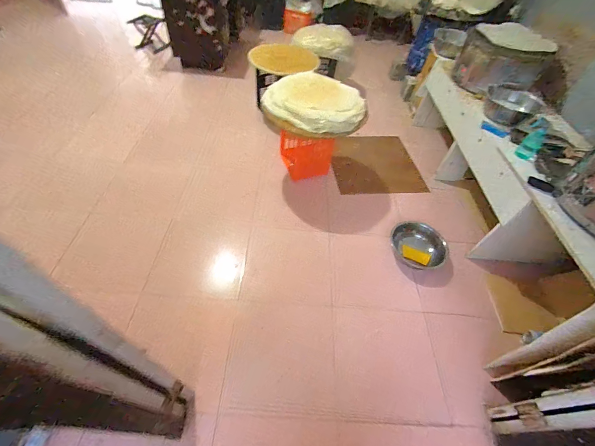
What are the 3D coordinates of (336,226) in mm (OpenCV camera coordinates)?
(294, 24, 2131)

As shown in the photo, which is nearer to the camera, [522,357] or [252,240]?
[522,357]

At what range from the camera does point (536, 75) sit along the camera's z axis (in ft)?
5.652

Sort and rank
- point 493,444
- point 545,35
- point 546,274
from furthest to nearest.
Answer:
point 545,35
point 546,274
point 493,444

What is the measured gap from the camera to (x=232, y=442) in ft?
4.062

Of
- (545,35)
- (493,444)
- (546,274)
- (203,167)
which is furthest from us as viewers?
(203,167)

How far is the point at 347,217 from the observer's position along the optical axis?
2092mm

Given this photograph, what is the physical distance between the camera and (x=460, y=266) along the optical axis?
1.671m

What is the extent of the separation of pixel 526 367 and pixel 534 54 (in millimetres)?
1752

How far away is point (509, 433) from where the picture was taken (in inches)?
43.42

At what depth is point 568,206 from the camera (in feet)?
3.916

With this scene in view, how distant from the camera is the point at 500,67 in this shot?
1.799 m

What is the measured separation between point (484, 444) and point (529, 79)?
1.986 meters

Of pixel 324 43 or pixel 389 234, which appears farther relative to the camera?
pixel 324 43

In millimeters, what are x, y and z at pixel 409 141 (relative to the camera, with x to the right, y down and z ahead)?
(1014, -737, 2562)

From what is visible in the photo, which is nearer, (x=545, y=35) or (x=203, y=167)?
(x=545, y=35)

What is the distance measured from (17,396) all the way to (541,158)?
2.605 metres

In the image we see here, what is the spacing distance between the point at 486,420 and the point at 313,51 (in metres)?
2.767

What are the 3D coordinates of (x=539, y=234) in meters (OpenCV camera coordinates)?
(1.331, 0.065, 1.558)

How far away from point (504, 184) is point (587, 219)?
0.388 m

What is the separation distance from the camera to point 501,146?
1.500 m

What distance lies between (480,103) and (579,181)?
82.5cm

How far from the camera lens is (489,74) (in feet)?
6.066
